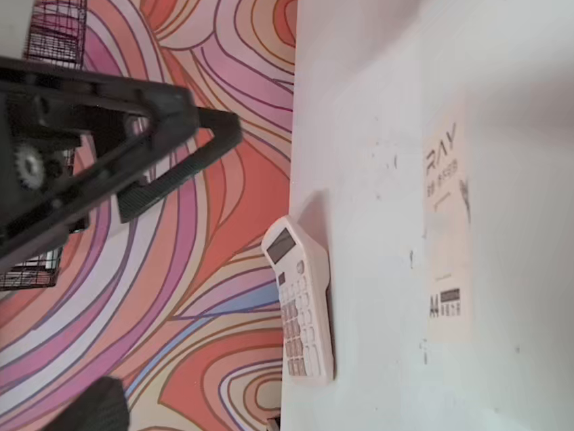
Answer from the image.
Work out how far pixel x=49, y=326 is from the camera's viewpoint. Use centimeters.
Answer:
61.4 centimeters
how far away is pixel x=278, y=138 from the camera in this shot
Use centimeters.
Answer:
66.5 centimeters
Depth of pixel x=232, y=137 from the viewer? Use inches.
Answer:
9.7 inches
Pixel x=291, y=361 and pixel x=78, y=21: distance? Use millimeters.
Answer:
442 millimeters
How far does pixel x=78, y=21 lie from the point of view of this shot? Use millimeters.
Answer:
550 millimeters
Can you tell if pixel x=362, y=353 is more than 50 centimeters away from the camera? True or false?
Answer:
false
